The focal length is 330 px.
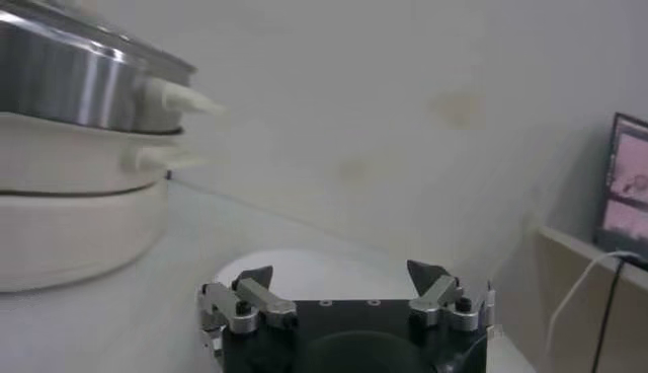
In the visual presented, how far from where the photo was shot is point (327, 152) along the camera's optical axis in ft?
2.226

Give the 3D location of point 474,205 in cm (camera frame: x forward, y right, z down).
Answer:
(69.9, 31.0, 2.6)

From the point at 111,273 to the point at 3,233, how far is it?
0.371ft

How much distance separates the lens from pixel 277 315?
146mm

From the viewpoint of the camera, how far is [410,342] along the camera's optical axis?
0.137 m

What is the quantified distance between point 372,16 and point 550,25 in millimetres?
348

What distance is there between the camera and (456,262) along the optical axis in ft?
2.355

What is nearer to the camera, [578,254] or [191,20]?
[578,254]

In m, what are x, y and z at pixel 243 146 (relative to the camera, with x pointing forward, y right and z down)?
(0.675, -0.168, -0.093)

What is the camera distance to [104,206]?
296mm

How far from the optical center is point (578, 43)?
0.647 m

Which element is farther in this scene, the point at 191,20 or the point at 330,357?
the point at 191,20

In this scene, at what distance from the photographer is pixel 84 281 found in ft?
1.056

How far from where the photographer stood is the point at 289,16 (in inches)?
25.30

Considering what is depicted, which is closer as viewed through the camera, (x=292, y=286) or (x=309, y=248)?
(x=292, y=286)

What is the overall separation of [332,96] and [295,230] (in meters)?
0.273

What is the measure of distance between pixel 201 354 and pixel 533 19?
2.558 feet

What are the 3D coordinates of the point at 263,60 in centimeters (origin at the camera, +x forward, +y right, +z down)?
(65.4, -12.4, -26.0)

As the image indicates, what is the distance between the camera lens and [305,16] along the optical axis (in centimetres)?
64.3

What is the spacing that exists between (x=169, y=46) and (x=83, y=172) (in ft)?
1.557

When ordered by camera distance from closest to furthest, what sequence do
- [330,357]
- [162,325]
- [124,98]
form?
[330,357]
[124,98]
[162,325]

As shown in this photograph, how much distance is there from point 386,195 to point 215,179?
35.4 cm

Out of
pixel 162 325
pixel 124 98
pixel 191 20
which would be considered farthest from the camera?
pixel 191 20
